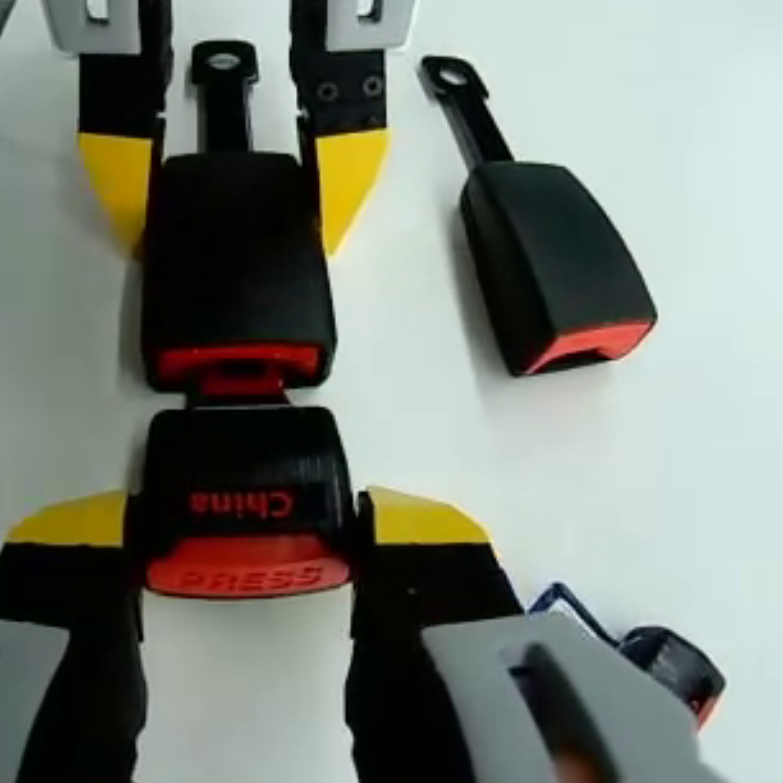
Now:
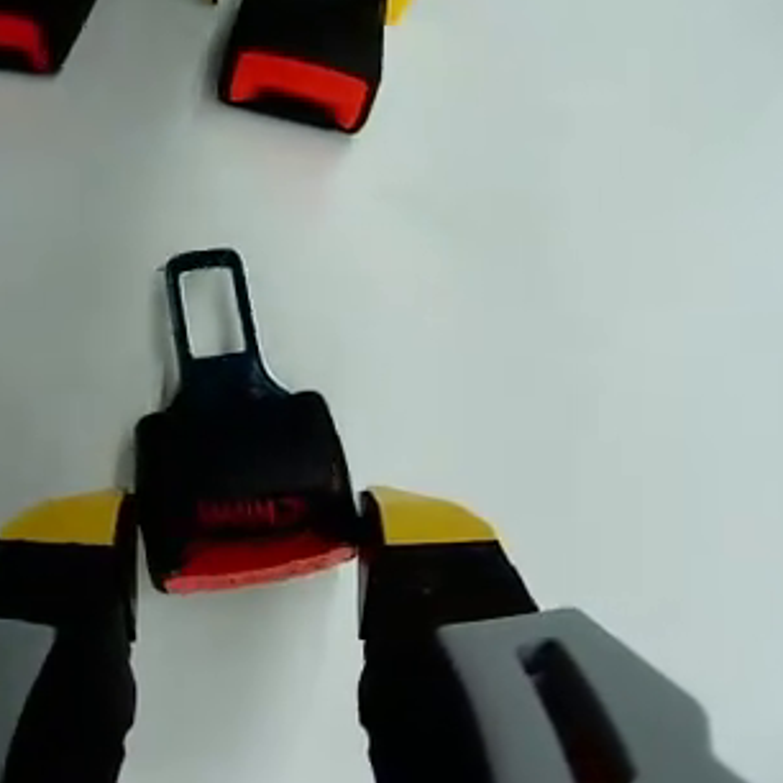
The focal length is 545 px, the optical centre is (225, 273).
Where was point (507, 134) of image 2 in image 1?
[680, 291]
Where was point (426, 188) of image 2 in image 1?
[655, 384]
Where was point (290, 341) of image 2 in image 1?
[612, 581]
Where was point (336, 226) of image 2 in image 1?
[615, 459]
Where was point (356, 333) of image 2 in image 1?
[650, 547]
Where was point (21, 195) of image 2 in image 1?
hidden
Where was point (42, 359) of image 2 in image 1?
hidden
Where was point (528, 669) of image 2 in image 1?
on the gripper
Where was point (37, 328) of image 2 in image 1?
hidden
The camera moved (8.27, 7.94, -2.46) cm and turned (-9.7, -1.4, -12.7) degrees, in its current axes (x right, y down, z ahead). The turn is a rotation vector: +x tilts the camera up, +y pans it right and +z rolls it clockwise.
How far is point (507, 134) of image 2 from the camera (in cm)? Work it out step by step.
Same point in image 1: (680, 291)
Lens distortion: too large to triangulate
Depth by eye ≈ 19.7 cm
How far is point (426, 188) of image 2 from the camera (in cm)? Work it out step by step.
Same point in image 1: (655, 384)
Lens distortion: too large to triangulate
Depth by eye ≈ 18.0 cm
